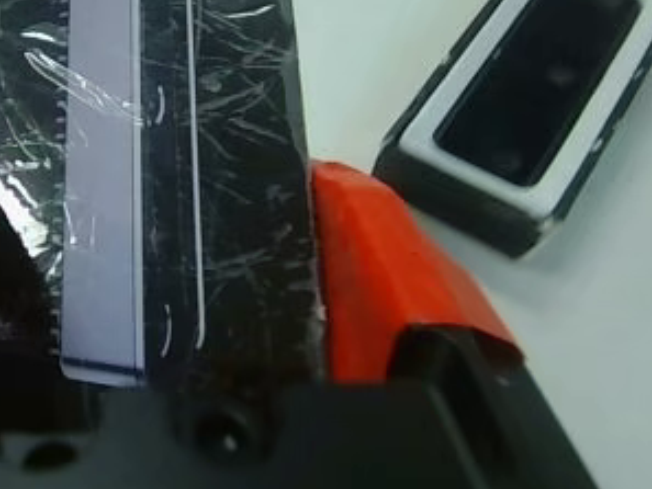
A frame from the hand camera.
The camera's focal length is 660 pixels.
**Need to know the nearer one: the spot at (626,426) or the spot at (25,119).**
the spot at (25,119)

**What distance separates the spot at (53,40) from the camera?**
11.6 cm

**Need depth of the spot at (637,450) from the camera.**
18.9 cm

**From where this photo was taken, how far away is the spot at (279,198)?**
11.2 cm

